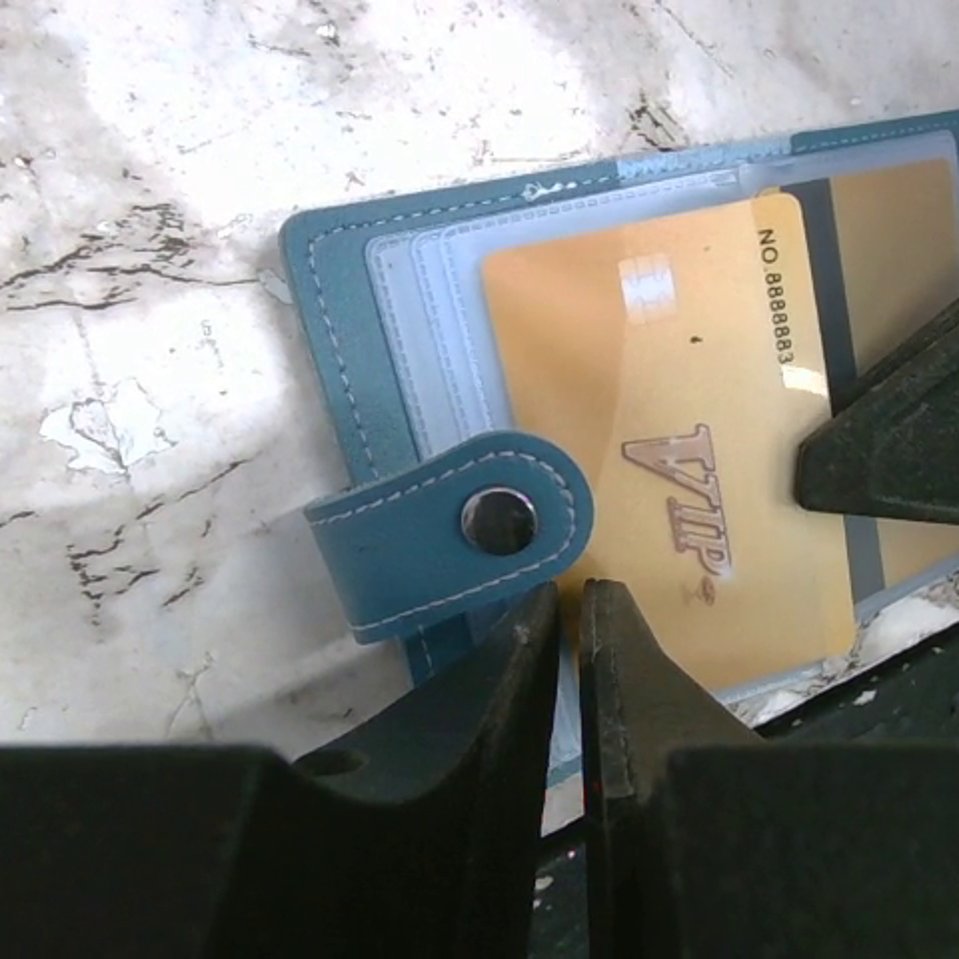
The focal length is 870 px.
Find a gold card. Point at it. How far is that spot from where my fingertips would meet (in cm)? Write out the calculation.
Where the fingertips would meet: pixel (568, 598), depth ~ 14.9 cm
Gold card: pixel (654, 314), depth ~ 14.9 cm
Ahead = object depth - fingertip depth = 14.9 - 14.9 = 0.0 cm
Right of the fingertips ~ 1.5 cm
Down from the fingertips ~ -4.9 cm
Distance = sqrt(ahead**2 + right**2 + down**2) = sqrt(0.0**2 + 1.5**2 + (-4.9)**2) = 5.1 cm
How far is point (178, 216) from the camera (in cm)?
12.4
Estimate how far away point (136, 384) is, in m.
0.12
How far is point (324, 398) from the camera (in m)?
0.13
